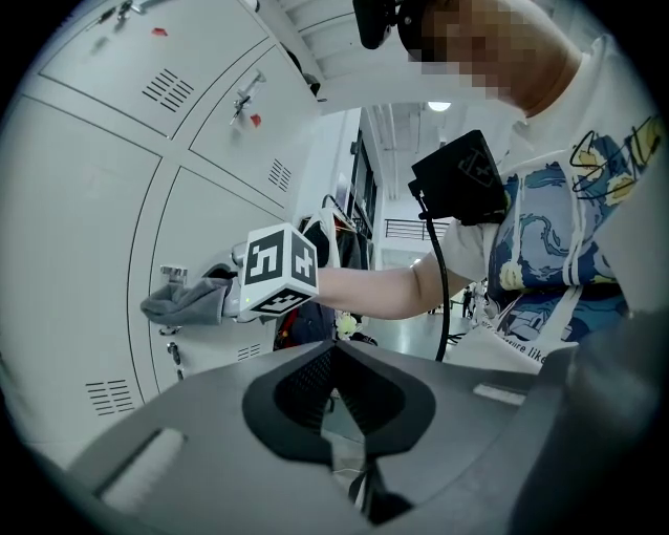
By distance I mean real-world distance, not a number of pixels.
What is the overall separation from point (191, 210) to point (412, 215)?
6384 mm

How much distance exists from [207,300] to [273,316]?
90 mm

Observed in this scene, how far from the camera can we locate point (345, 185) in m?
1.914

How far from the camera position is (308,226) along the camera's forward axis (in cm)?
94.0

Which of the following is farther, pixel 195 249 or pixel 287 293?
pixel 195 249

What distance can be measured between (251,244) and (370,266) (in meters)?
1.349

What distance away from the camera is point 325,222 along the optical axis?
94.0 centimetres

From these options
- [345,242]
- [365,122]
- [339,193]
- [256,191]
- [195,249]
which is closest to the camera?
[195,249]

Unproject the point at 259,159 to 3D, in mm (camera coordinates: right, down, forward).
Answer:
(-164, -234, 287)

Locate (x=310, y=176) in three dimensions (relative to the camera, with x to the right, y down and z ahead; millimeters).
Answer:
(-201, -771, 1224)

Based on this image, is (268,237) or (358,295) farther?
(358,295)

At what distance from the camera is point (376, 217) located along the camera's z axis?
532.8 centimetres

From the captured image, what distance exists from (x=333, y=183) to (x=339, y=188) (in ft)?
0.469

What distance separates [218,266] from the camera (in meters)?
0.201

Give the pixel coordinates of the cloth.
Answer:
(186, 302)

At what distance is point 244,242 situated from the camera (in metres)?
0.182

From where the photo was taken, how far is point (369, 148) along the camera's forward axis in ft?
11.976

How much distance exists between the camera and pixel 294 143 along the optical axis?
0.373m
